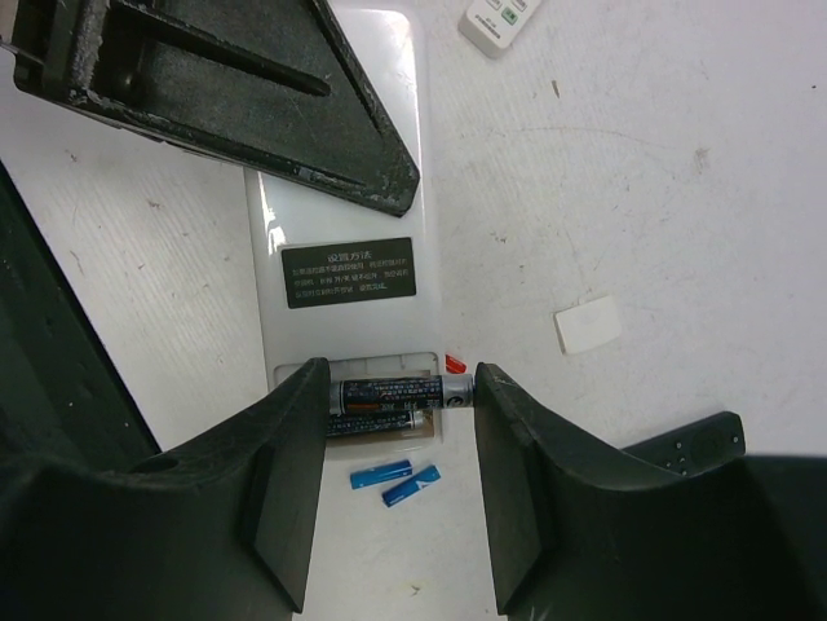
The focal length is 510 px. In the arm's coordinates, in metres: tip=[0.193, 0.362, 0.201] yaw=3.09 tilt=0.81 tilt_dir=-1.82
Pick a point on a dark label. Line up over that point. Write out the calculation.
Dark label: pixel (359, 271)
Spot straight below the gripper: (400, 372)
Gap right in the image ≈ -0.012 m
Gap up in the image ≈ 0.030 m
Image right, in the arm's axes = (cos(yaw), sin(yaw)) = (cos(3.09), sin(3.09)) = (-0.999, 0.052)
Image up, in the arm's axes = (-sin(yaw), cos(yaw)) = (-0.052, -0.999)
Move = gap right · image right + gap up · image up = -0.012 · (-0.999, 0.052) + 0.030 · (-0.052, -0.999) = (0.010, -0.031) m
Target = tip + move = (0.193, 0.362) + (0.010, -0.031) = (0.203, 0.331) m
Length of the move = √(0.010² + (-0.031)²) = 0.033 m
Lined up before moving (within 0.02 m)? 0.033 ≥ 0.02, so no
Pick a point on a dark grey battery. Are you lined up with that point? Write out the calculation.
Dark grey battery: pixel (385, 395)
Spot straight below the gripper: (400, 372)
Gap right in the image ≈ -0.005 m
Gap up in the image ≈ -0.005 m
Image right, in the arm's axes = (cos(yaw), sin(yaw)) = (cos(3.09), sin(3.09)) = (-0.999, 0.052)
Image up, in the arm's axes = (-sin(yaw), cos(yaw)) = (-0.052, -0.999)
Move = gap right · image right + gap up · image up = -0.005 · (-0.999, 0.052) + (-0.005) · (-0.052, -0.999) = (0.005, 0.005) m
Target = tip + move = (0.193, 0.362) + (0.005, 0.005) = (0.198, 0.367) m
Length of the move = √(0.005² + 0.005²) = 0.007 m
Lined up (within 0.02 m)? 0.007 < 0.02, so yes
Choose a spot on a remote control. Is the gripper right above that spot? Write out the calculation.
Remote control: pixel (492, 22)
Spot straight below the gripper: (400, 372)
Gap right in the image ≈ 0.093 m
Gap up in the image ≈ 0.190 m
Image right, in the arm's axes = (cos(yaw), sin(yaw)) = (cos(3.09), sin(3.09)) = (-0.999, 0.052)
Image up, in the arm's axes = (-sin(yaw), cos(yaw)) = (-0.052, -0.999)
Move = gap right · image right + gap up · image up = 0.093 · (-0.999, 0.052) + 0.190 · (-0.052, -0.999) = (-0.103, -0.185) m
Target = tip + move = (0.193, 0.362) + (-0.103, -0.185) = (0.090, 0.177) m
Length of the move = √((-0.103)² + (-0.185)²) = 0.212 m
Lined up (within 0.02 m)? 0.212 ≥ 0.02, so no
